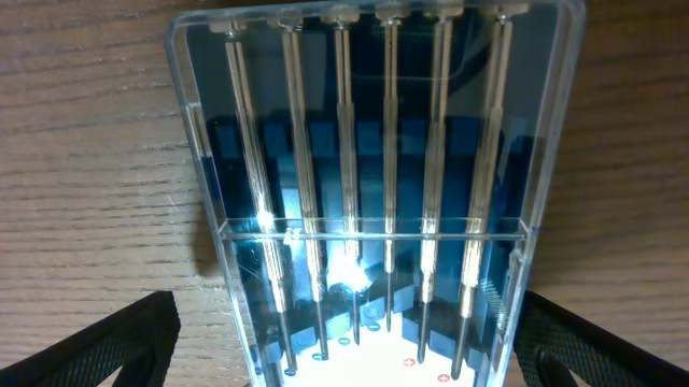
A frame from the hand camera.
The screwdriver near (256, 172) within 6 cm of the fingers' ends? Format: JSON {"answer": true}
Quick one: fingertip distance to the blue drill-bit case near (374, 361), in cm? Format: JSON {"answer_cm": 2.3}
